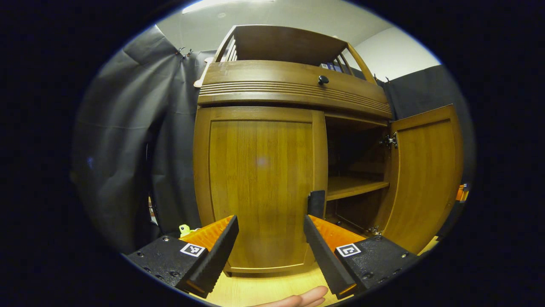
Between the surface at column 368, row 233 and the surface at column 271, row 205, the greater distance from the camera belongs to the surface at column 368, row 233.
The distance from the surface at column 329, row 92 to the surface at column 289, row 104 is 4.2 in.
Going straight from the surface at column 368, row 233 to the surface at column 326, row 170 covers 17.0 in.
